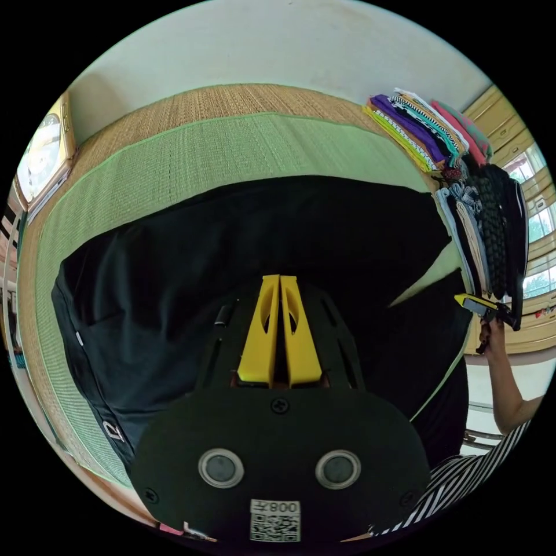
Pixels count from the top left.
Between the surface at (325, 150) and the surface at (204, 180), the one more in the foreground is the surface at (204, 180).
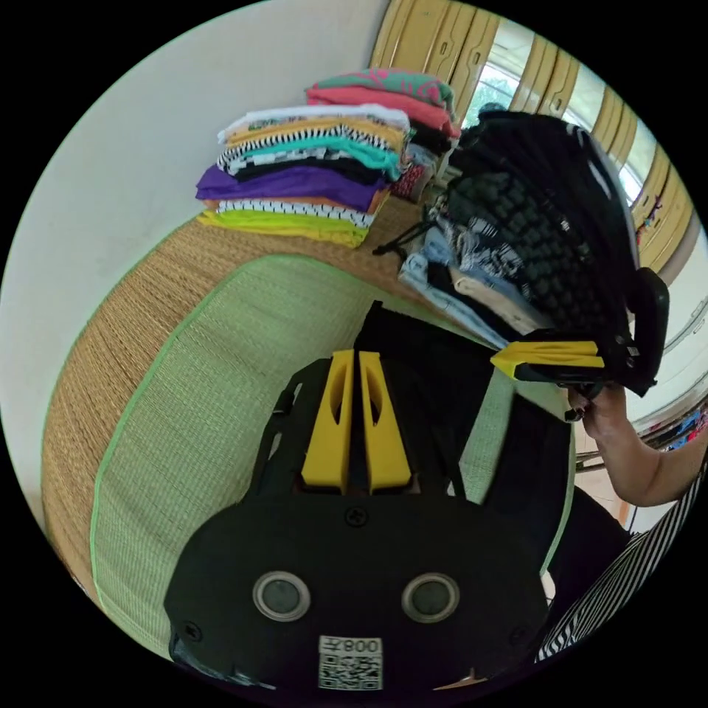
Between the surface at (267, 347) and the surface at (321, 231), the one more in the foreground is the surface at (267, 347).
